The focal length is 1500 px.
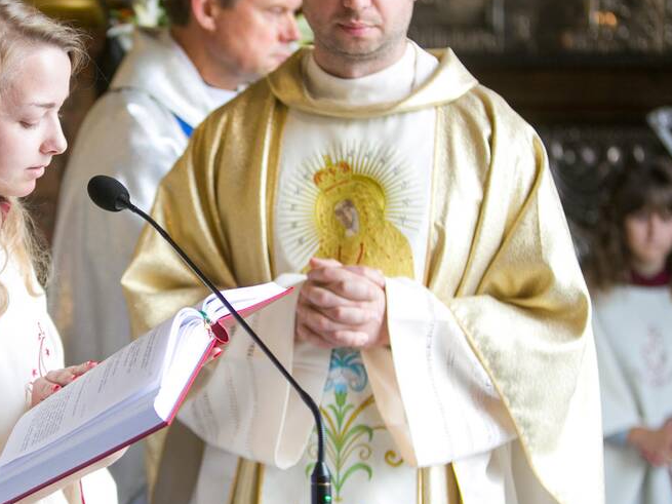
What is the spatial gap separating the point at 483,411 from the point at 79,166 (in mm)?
1479

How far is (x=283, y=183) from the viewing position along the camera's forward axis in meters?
2.95

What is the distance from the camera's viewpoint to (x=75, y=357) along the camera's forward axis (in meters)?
3.83

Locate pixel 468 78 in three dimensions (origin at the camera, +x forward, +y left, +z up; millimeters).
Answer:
(2957, -259, 340)

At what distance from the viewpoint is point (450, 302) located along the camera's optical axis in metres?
2.76

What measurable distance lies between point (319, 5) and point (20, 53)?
81 centimetres

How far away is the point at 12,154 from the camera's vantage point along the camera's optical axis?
2.16 m

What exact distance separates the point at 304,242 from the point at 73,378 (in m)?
0.87

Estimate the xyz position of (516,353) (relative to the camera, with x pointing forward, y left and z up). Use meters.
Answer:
(2.75, -0.33, -0.18)

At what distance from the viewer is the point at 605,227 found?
4.76m

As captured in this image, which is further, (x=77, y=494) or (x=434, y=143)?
(x=434, y=143)

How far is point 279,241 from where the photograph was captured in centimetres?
293

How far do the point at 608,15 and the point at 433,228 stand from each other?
297cm

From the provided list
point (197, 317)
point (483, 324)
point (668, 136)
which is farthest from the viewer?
point (668, 136)

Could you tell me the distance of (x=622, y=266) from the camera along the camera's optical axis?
4757 mm

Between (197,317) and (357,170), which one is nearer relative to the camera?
(197,317)

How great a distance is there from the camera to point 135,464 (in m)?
3.73

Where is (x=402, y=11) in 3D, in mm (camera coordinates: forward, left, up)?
(2845, -126, 454)

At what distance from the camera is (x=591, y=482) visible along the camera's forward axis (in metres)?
2.84

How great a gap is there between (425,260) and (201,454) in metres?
0.64

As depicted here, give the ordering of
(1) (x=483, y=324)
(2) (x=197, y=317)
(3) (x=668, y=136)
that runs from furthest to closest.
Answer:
(3) (x=668, y=136) → (1) (x=483, y=324) → (2) (x=197, y=317)

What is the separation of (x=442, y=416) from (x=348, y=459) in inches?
8.7
